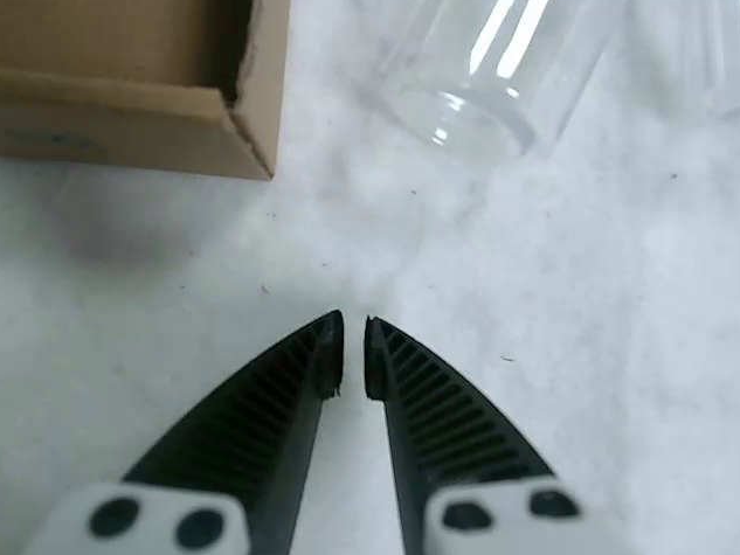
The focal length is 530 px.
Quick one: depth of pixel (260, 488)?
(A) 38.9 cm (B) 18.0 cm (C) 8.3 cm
C
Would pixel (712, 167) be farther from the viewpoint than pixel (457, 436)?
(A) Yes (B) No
A
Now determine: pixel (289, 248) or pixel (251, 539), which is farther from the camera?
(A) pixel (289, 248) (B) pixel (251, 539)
A
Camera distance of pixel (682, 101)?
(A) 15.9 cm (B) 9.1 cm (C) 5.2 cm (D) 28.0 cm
A
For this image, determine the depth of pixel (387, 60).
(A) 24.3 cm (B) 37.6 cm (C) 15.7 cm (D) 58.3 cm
C
